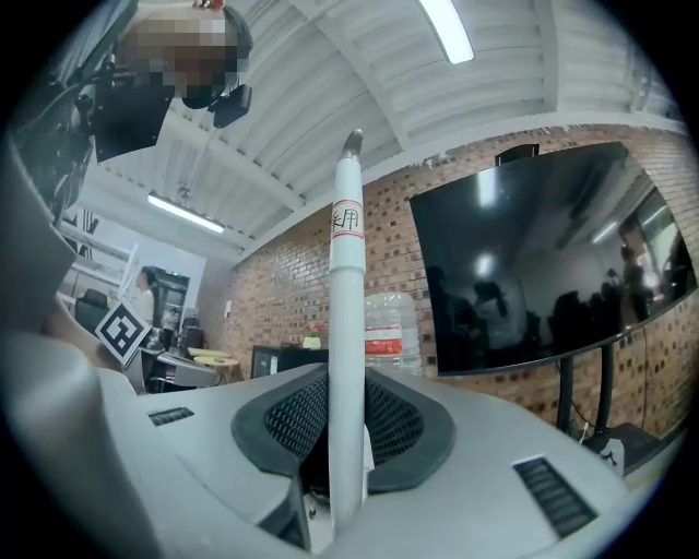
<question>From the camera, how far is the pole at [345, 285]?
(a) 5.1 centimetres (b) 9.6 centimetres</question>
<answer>b</answer>
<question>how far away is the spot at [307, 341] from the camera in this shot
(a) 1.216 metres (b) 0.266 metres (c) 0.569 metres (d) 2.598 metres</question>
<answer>a</answer>
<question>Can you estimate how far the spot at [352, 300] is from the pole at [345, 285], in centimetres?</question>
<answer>1.0 centimetres</answer>
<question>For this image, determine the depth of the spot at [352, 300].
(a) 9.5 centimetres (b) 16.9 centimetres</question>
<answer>a</answer>
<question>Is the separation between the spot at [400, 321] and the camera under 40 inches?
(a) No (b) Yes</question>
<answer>b</answer>
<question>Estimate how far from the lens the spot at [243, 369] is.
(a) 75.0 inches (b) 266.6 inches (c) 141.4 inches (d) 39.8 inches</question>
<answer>a</answer>
